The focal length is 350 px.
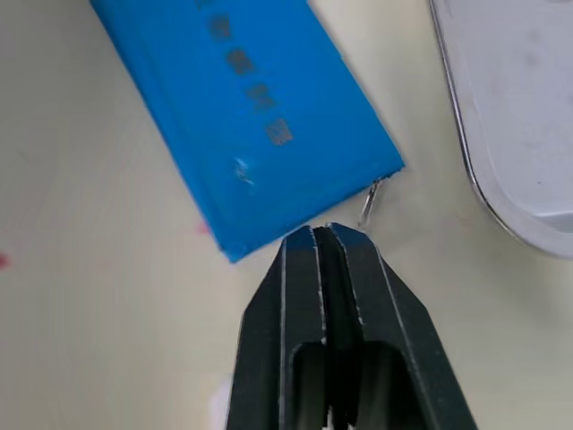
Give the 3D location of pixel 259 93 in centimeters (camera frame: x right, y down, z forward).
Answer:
(-1.0, -4.7, 14.1)

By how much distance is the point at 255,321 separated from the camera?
0.208 ft

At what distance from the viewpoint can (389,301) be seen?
0.207 feet

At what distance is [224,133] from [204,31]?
46 mm

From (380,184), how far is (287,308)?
0.368ft

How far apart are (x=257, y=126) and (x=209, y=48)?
0.131ft

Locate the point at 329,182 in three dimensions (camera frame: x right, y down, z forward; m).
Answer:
(0.017, -0.011, 0.136)

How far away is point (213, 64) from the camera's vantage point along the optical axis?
0.142 meters

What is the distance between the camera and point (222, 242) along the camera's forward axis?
0.425 ft

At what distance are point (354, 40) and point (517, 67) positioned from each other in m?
0.092

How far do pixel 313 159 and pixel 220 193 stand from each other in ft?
0.124

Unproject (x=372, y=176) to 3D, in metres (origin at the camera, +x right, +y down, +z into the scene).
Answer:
(0.035, -0.014, 0.141)

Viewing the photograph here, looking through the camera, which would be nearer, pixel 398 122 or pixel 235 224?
pixel 235 224

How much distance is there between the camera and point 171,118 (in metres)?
0.139

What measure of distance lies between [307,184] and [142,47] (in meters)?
0.088

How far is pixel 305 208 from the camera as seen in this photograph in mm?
132

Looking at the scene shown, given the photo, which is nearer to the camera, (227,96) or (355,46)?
(227,96)

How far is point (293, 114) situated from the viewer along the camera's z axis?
0.461 feet

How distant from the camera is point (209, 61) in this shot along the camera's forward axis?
14.3 cm

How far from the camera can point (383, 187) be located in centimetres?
16.1

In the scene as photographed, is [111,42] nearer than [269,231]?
No
